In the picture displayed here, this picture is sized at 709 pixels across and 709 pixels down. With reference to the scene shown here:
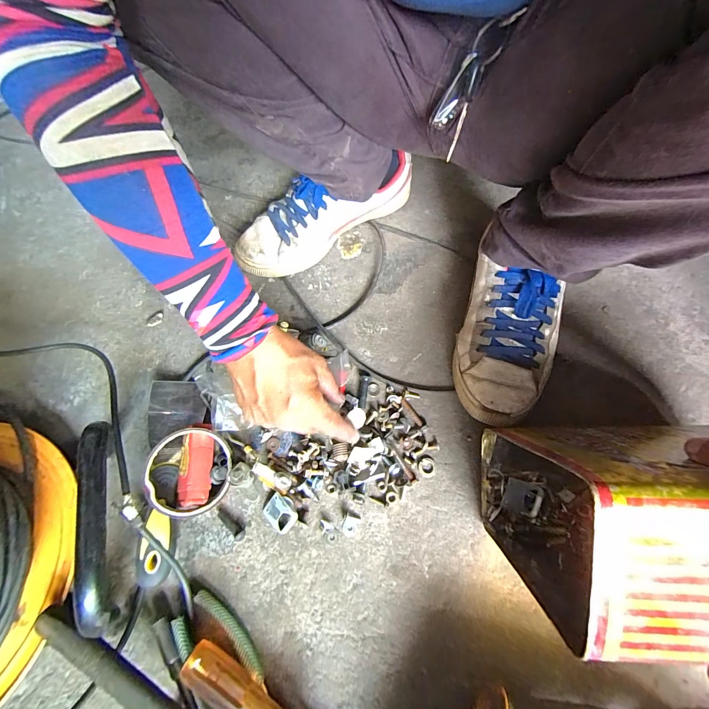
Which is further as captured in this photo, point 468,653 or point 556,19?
point 468,653

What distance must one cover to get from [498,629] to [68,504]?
44.1 centimetres

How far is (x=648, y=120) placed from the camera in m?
0.138

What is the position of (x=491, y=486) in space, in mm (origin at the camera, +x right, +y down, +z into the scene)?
(137, 132, 333)

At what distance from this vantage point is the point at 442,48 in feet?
0.847

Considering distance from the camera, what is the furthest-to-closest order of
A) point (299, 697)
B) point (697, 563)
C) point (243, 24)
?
point (299, 697)
point (243, 24)
point (697, 563)

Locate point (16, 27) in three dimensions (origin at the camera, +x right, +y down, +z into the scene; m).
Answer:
(-0.165, -0.159, 0.163)

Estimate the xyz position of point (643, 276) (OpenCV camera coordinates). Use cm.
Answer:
(39.3, -10.6, 45.3)

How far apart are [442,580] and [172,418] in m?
0.336

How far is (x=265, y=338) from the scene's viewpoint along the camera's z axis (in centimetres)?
29.0

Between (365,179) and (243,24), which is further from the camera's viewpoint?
(365,179)

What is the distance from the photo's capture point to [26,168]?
24.22 inches

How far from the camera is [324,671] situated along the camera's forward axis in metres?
0.296

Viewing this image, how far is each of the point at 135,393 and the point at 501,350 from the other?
44.1cm

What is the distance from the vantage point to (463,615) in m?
0.309

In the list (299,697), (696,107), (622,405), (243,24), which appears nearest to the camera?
(696,107)

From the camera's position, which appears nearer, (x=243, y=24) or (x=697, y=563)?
(x=697, y=563)

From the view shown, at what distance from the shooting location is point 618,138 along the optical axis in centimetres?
15.8

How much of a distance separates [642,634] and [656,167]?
0.234 meters

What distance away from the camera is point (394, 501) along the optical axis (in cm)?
34.8

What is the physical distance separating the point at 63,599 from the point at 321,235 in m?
0.472

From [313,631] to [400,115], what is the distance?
48.8 cm

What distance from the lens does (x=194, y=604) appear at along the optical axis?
317mm
